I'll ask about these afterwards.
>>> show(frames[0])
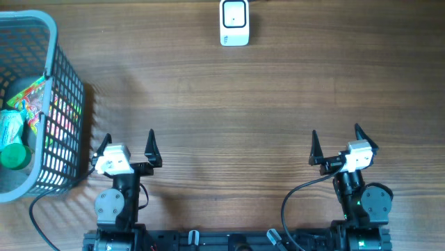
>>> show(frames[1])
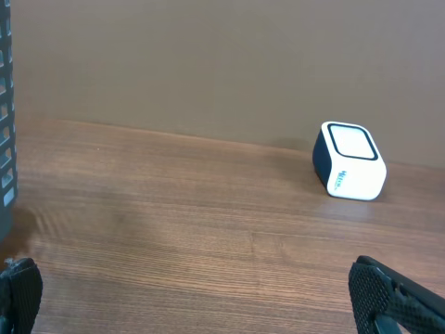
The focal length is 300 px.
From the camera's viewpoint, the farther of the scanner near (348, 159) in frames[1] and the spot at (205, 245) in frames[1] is the scanner near (348, 159) in frames[1].
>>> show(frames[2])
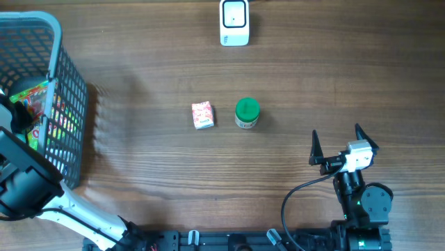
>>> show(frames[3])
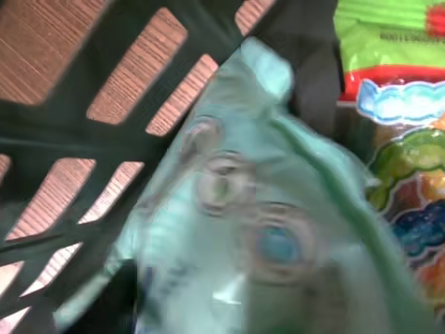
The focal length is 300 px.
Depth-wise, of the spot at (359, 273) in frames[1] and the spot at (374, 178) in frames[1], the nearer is the spot at (359, 273) in frames[1].
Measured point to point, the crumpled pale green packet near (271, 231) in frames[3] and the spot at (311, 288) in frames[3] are 1.4 cm apart.
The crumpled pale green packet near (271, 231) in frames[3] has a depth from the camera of 7.0 cm.
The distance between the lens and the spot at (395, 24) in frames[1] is 53.7 cm.
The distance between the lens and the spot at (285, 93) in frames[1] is 59.2 cm.
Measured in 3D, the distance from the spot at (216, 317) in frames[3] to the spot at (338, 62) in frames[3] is 7.5 cm.
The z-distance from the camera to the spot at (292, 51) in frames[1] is 55.3 cm.
